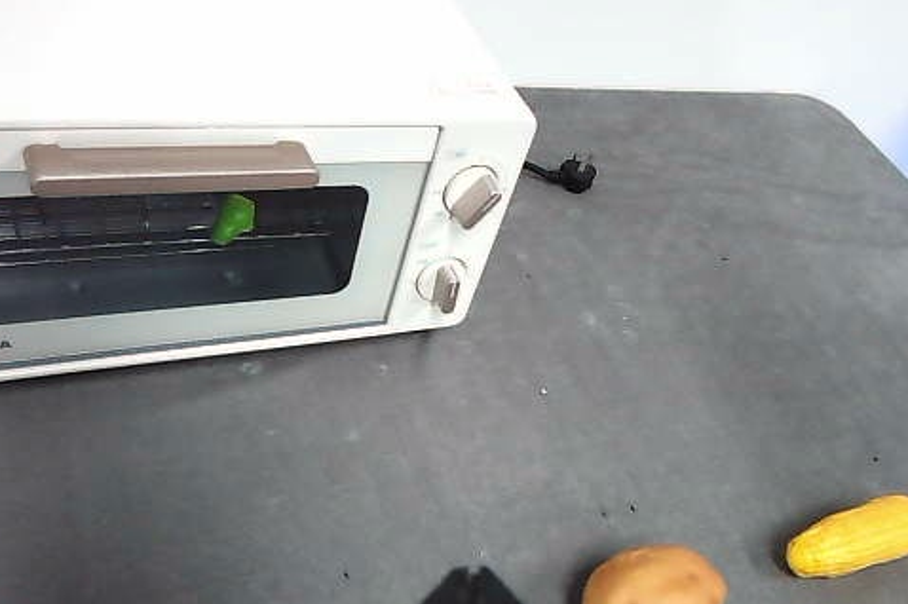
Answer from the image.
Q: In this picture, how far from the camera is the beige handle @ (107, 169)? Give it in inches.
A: 15.6 inches
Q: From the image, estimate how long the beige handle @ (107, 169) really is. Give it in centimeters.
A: 13.0 centimeters
